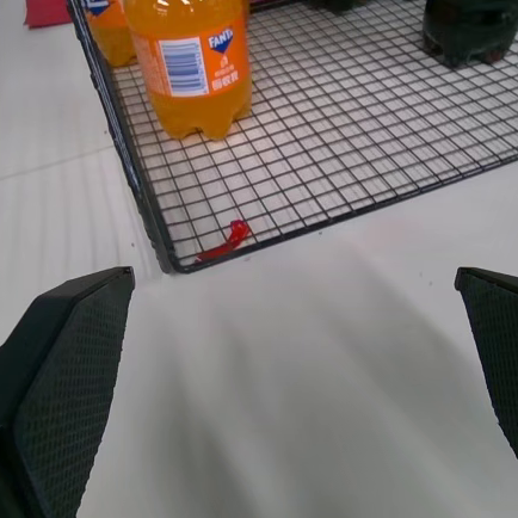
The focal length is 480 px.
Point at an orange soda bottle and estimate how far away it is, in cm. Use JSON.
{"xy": [190, 44], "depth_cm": 24.3}
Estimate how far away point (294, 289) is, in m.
0.206
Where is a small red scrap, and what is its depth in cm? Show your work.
Location: (239, 232)
Edge pixels: (207, 261), (246, 223)
Size in the image = sqrt((246 - 207)**2 + (261 - 223)**2) = 54 px
True size ~ 2.8 cm
Depth = focal length * true size / size in the image = 480 * 2.8 / 54 = 24.9 cm
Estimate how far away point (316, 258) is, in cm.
21.7
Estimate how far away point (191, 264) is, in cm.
22.0
